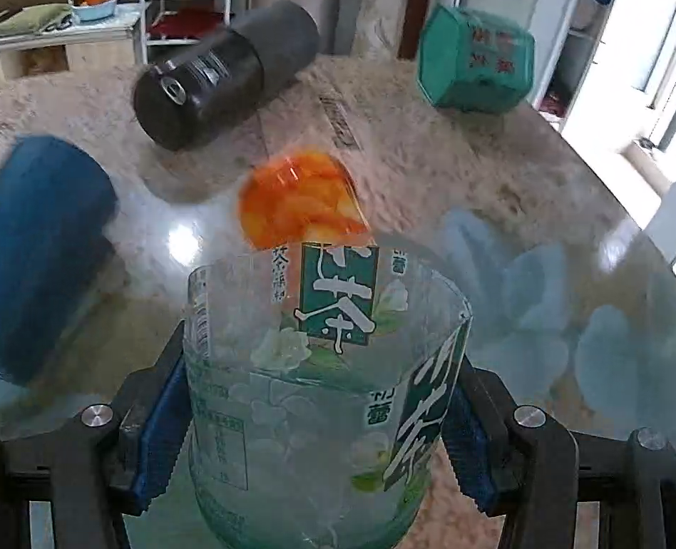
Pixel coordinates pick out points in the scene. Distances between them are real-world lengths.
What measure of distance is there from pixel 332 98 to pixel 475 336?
269mm

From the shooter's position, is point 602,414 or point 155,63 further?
point 155,63

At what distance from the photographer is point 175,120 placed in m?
0.279

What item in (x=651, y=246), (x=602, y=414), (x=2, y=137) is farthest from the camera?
(x=651, y=246)

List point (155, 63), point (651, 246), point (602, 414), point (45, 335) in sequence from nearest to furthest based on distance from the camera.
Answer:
1. point (45, 335)
2. point (602, 414)
3. point (155, 63)
4. point (651, 246)

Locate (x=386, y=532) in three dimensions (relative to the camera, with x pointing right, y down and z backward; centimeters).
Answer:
(1.1, 5.8, -8.5)

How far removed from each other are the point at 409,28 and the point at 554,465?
163.7 centimetres

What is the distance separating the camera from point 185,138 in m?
0.295

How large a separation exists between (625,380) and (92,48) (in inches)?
68.43

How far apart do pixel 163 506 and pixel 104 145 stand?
276 millimetres

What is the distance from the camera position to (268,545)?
7.9 cm

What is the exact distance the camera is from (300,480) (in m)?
0.077

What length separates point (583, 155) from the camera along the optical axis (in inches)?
80.20

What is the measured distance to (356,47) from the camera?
4.677 ft

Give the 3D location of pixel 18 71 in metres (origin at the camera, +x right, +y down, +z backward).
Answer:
(-1.332, -0.798, -1.310)

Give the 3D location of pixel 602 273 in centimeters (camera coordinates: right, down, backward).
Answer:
(20.8, 0.5, -29.9)

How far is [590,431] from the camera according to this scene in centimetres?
21.2

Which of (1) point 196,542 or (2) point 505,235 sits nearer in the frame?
(1) point 196,542

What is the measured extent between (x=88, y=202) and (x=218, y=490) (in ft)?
0.575

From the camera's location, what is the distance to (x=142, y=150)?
31.0 centimetres

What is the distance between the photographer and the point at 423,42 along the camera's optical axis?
429mm

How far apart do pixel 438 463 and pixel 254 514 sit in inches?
5.46

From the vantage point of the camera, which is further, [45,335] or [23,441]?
[45,335]
